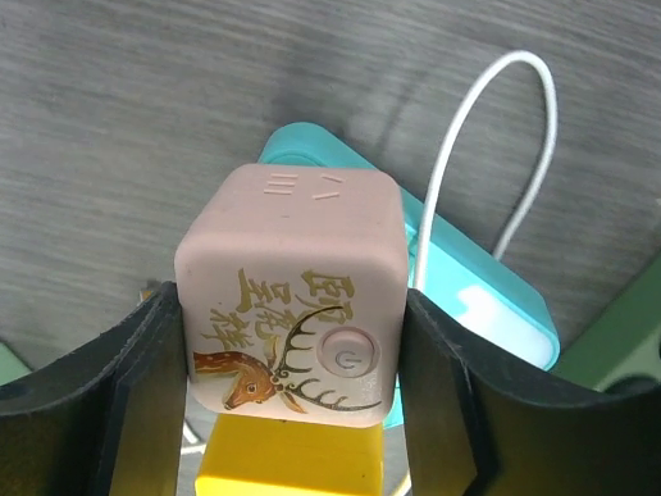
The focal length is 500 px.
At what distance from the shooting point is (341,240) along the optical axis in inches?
4.57

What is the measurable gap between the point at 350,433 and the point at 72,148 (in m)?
0.154

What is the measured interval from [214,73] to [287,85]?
0.096 ft

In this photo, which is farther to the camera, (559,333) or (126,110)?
(559,333)

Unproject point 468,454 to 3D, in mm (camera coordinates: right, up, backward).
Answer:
(21, -32, -80)

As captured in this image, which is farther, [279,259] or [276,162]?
[276,162]

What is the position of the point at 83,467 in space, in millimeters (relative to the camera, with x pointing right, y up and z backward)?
(-34, -30, -68)

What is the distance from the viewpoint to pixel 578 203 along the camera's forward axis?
240 millimetres

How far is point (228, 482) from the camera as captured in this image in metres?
0.154

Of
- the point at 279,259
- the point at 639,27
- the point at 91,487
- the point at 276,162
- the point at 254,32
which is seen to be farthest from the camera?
the point at 639,27

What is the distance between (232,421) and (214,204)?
0.261 ft

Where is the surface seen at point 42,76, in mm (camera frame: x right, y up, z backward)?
(-111, 66, -186)

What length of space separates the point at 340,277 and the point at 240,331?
0.094 feet

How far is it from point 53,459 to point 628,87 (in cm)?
24.8

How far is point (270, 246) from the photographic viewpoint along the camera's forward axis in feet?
0.374

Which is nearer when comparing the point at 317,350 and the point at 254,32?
the point at 317,350

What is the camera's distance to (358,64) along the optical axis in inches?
7.93

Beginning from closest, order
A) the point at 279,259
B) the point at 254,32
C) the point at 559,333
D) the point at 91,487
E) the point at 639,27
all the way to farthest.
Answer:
1. the point at 91,487
2. the point at 279,259
3. the point at 254,32
4. the point at 639,27
5. the point at 559,333

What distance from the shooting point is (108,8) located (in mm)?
180

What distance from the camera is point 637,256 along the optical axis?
25.6 cm

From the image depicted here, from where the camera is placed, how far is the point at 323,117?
207 millimetres

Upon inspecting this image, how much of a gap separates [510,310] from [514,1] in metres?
0.122

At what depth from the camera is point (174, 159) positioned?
206 millimetres
